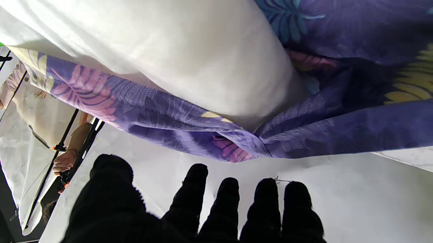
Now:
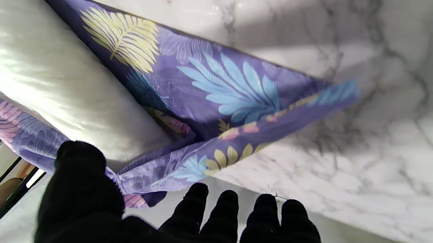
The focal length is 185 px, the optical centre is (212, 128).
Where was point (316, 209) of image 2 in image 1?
[415, 163]
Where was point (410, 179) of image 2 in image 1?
out of view
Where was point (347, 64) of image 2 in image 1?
out of view
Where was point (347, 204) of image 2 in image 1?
out of view
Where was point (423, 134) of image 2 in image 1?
out of view
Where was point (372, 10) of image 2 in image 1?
out of view
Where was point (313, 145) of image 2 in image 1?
out of view
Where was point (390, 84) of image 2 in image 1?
out of view
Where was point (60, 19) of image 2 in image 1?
out of view
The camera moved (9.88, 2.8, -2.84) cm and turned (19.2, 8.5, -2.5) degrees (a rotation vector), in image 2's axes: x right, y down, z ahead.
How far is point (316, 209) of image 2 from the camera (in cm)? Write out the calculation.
Match in image 1: (415, 163)
Lens distortion: too large to triangulate
Depth ≈ 34.0 cm
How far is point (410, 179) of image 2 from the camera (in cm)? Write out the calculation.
Match in image 1: out of view, so can't triangulate
Depth ≈ 16.2 cm
